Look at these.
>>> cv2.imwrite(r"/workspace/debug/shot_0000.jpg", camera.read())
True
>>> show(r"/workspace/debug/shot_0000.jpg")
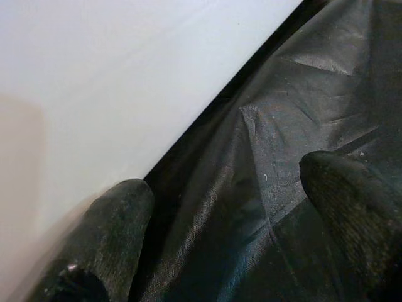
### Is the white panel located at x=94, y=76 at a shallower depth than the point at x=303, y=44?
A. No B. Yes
B.

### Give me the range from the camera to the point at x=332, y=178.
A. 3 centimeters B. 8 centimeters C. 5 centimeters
B.

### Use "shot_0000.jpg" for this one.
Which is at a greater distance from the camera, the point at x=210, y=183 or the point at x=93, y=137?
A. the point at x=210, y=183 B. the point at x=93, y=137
A.

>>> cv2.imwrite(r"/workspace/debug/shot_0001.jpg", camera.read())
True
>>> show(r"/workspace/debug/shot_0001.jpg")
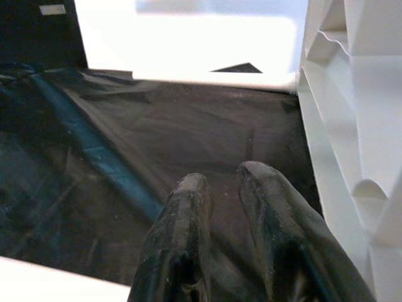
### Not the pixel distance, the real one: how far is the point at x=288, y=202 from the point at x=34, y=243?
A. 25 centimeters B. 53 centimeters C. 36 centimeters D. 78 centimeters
A.

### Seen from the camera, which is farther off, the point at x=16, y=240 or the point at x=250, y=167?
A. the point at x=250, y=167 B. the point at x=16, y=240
B.

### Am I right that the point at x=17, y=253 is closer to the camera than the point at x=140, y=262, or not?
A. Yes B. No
B.

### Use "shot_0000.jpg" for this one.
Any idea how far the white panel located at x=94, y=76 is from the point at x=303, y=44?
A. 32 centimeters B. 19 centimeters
B.

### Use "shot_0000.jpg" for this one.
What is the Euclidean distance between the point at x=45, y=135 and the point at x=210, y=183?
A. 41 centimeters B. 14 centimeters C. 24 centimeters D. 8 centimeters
D.

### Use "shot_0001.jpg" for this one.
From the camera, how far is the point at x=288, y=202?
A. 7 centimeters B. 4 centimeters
A.

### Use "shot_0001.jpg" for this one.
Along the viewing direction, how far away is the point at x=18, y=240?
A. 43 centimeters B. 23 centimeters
B.

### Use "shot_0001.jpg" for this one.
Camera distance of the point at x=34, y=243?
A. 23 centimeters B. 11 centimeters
A.

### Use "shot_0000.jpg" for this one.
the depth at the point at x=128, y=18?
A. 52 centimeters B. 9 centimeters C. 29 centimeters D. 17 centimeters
B.

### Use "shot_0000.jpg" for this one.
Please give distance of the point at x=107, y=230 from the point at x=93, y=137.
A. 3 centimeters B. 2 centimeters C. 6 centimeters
A.

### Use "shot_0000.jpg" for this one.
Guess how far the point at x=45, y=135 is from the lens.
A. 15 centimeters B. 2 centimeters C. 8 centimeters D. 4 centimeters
C.

